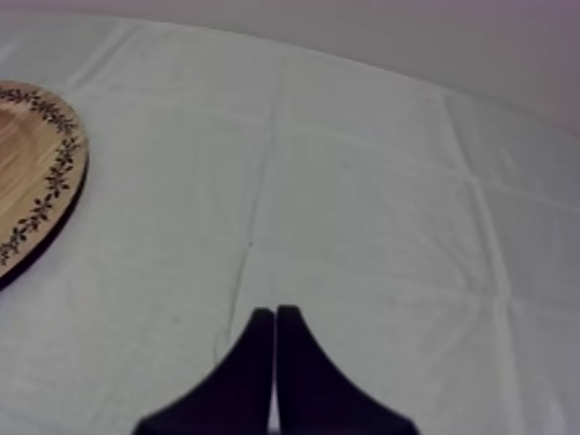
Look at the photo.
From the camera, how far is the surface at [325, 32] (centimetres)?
58.6

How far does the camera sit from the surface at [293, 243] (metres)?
0.355

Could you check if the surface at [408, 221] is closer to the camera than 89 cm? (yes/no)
yes

